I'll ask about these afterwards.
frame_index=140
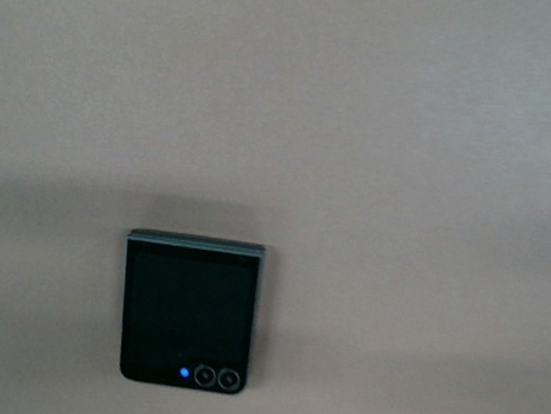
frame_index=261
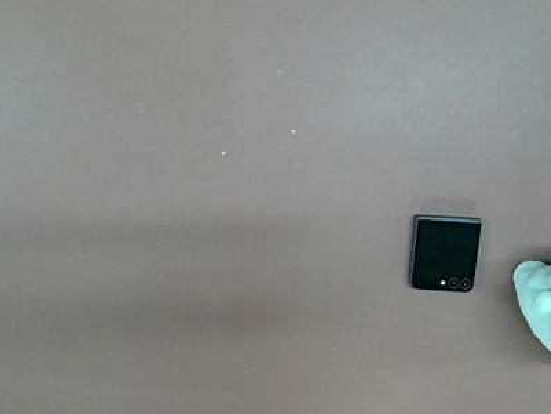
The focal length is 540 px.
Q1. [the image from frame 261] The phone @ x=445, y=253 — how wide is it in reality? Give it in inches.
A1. 3

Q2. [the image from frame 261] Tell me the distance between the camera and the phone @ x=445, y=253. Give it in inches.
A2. 23

